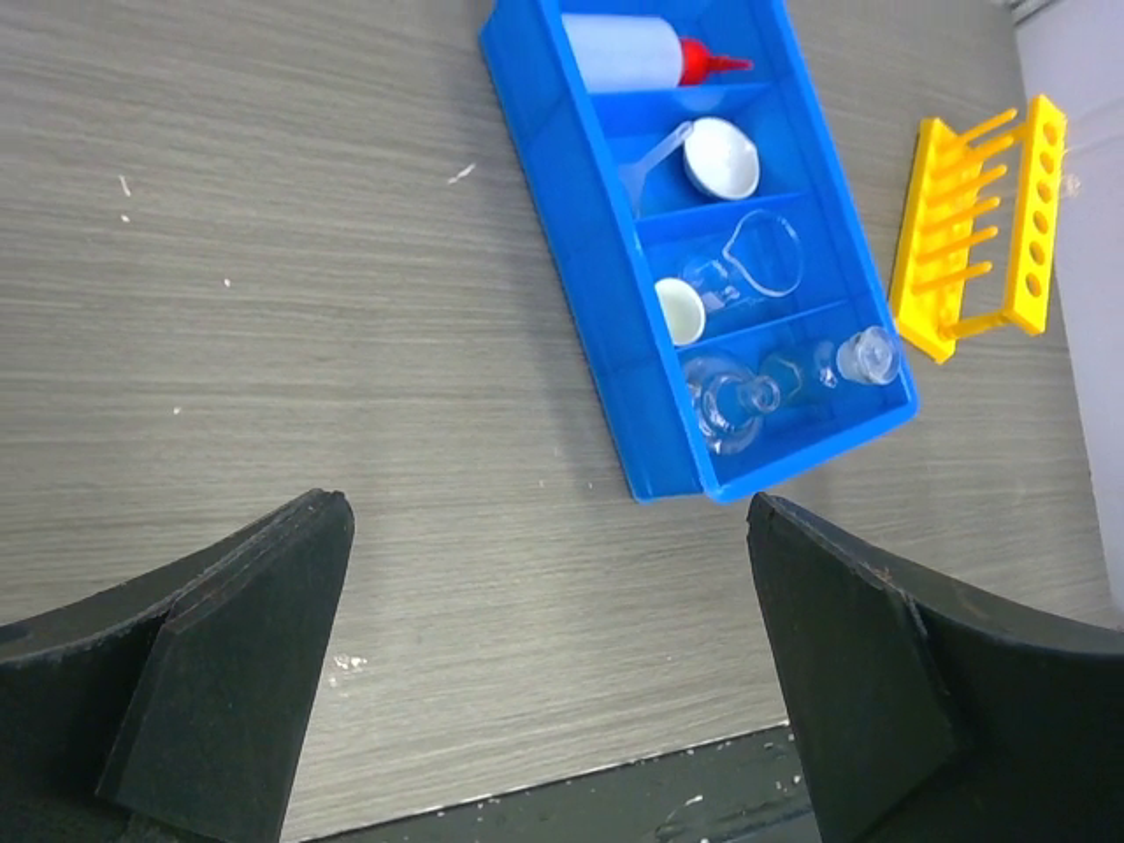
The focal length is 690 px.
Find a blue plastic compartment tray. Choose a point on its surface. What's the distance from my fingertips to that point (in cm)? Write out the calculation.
Where the fingertips would meet: at (548, 510), depth ≈ 14.9 cm
Blue plastic compartment tray: at (571, 136), depth ≈ 39.8 cm
Ahead = object depth - fingertip depth = 39.8 - 14.9 = 24.9 cm
Right of the fingertips ≈ 0.8 cm
Down from the fingertips ≈ -18.6 cm
Distance = √(ahead² + right² + down²) = √(24.9² + 0.8² + (-18.6)²) = 31.1 cm
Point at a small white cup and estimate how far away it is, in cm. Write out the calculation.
Position in the image: (685, 311)
Opposite edges: (673, 279), (694, 342)
Apparent span = √((694 - 673)² + (342 - 279)²) = 66 px
Real span ≈ 4.3 cm
Depth = focal length × real span / apparent span = 690 × 4.3 / 66 = 45.0 cm
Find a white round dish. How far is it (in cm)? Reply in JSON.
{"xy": [720, 157], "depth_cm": 50.2}
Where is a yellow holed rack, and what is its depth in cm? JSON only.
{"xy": [945, 202], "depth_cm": 62.6}
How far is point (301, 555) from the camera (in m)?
0.12
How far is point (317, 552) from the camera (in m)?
0.13
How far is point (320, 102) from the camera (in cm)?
40.2
